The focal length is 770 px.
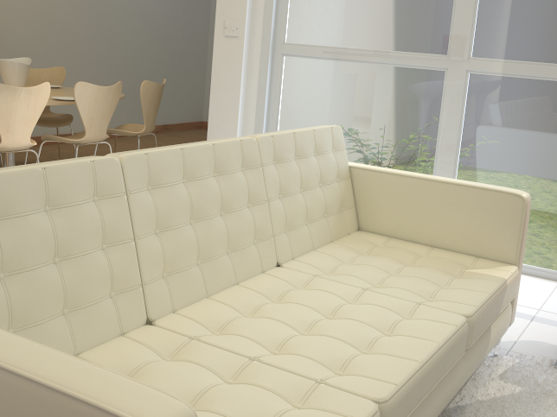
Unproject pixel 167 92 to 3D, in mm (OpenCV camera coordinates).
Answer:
(-1433, -1493, 9752)

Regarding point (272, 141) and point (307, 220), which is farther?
point (307, 220)

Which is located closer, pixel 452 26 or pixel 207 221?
pixel 207 221

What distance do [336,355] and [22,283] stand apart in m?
0.87

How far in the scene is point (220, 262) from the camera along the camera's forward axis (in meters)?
2.58

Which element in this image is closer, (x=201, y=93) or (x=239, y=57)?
(x=239, y=57)

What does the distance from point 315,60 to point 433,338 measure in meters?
3.21

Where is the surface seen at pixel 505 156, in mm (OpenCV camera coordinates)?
(1380, -319, 4722)

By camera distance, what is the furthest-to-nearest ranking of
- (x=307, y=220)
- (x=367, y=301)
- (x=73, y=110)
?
(x=73, y=110)
(x=307, y=220)
(x=367, y=301)

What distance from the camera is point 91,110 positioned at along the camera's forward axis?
5.41 metres

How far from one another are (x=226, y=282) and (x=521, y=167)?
2.70 metres

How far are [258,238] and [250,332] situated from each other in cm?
62

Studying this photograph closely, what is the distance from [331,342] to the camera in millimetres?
2247

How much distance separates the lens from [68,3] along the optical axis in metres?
7.95

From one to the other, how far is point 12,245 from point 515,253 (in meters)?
2.18

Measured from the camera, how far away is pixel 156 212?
7.57 feet

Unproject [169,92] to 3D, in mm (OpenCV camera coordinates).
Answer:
(-1406, -1501, 9803)

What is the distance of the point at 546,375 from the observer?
3264mm

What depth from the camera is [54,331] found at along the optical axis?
192 centimetres

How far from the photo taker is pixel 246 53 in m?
5.35

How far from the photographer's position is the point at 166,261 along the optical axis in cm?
233

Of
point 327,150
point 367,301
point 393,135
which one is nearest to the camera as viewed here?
point 367,301

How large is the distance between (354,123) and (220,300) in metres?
2.91
